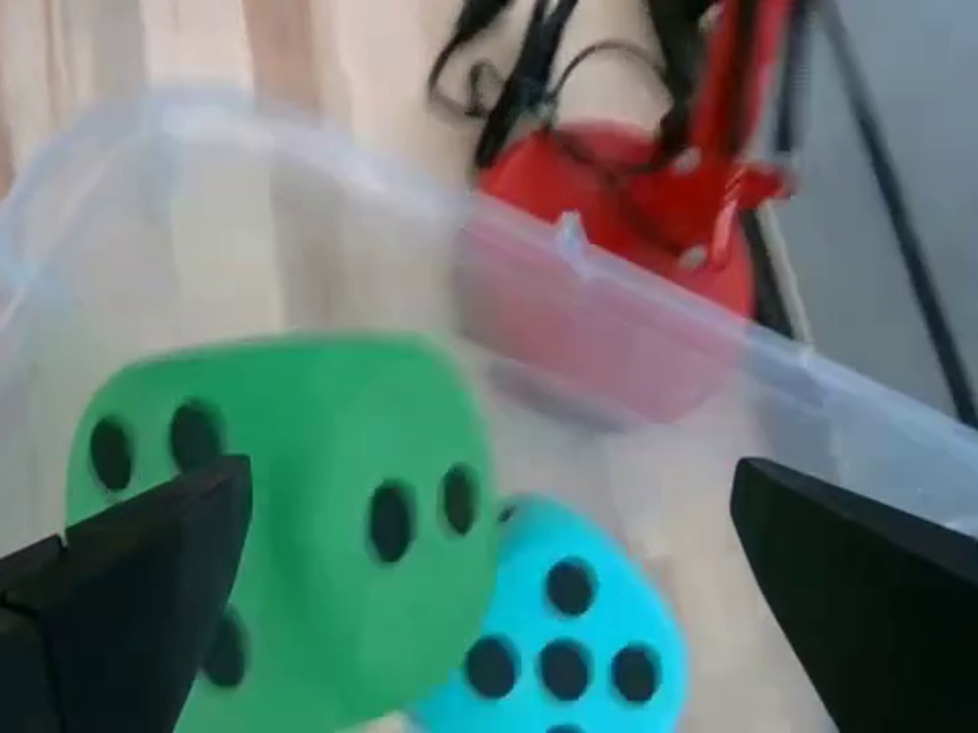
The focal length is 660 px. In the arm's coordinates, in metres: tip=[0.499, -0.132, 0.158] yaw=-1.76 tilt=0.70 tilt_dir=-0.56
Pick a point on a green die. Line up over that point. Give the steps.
Green die: at (280, 518)
Spot straight below the gripper: (431, 501)
Offset right in the picture ≈ -0.033 m
Offset up in the picture ≈ -0.004 m
Picture right, in the arm's axes = (cos(yaw), sin(yaw)) = (cos(-1.76), sin(-1.76)) = (-0.188, -0.982)
Picture up, in the arm's axes = (-sin(yaw), cos(yaw)) = (0.982, -0.188)
Move = offset right × picture right + offset up × picture up = -0.033 × (-0.188, -0.982) + (-0.004) × (0.982, -0.188) = (0.002, 0.033) m
New position = tip + move = (0.499, -0.132) + (0.002, 0.033) = (0.501, -0.099) m
Length of the move = √(0.002² + 0.033²) = 0.033 m
Lined up to begin with (within 0.02 m)? 0.033 ≥ 0.02, so no
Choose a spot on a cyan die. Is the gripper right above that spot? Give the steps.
Cyan die: at (545, 619)
Spot straight below the gripper: (431, 501)
Offset right in the picture ≈ 0.049 m
Offset up in the picture ≈ -0.028 m
Picture right, in the arm's axes = (cos(yaw), sin(yaw)) = (cos(-1.76), sin(-1.76)) = (-0.188, -0.982)
Picture up, in the arm's axes = (-sin(yaw), cos(yaw)) = (0.982, -0.188)
Move = offset right × picture right + offset up × picture up = 0.049 × (-0.188, -0.982) + (-0.028) × (0.982, -0.188) = (-0.037, -0.043) m
New position = tip + move = (0.499, -0.132) + (-0.037, -0.043) = (0.462, -0.175) m
Length of the move = √((-0.037)² + (-0.043)²) = 0.057 m
Lined up (within 0.02 m)? 0.057 ≥ 0.02, so no
